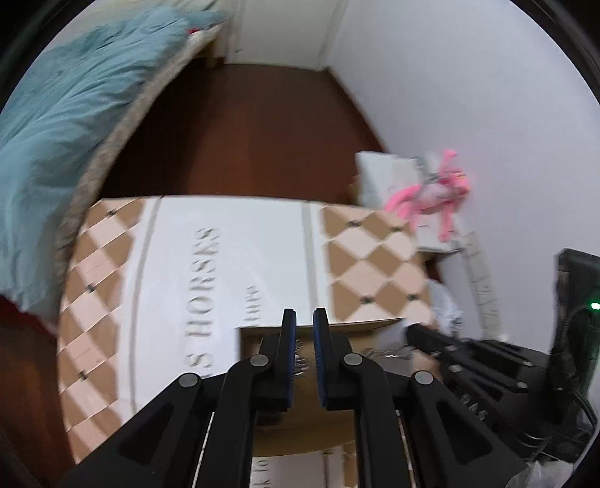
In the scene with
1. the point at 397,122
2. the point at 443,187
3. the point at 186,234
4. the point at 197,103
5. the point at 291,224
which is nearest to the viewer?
the point at 186,234

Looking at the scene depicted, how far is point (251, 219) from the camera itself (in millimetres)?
316

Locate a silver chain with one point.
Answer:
(300, 363)

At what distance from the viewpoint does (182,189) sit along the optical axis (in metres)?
0.826

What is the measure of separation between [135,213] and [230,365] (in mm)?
254

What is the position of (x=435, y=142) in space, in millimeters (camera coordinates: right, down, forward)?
(568, -476, 771)

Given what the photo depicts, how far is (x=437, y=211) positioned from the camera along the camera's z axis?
0.768 metres

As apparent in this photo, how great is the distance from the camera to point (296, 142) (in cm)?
110.4

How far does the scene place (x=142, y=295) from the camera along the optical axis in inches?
9.17

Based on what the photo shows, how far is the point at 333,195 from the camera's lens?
1001 millimetres

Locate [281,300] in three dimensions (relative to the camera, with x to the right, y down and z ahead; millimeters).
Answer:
(-25, 55, 277)

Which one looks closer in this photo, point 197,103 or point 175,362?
point 175,362

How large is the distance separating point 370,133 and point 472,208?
859mm

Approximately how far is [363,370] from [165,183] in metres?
1.018

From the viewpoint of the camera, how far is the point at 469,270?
0.685 m

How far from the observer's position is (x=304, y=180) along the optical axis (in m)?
1.000

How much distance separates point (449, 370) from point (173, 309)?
27.6 centimetres

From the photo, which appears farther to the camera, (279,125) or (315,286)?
(279,125)
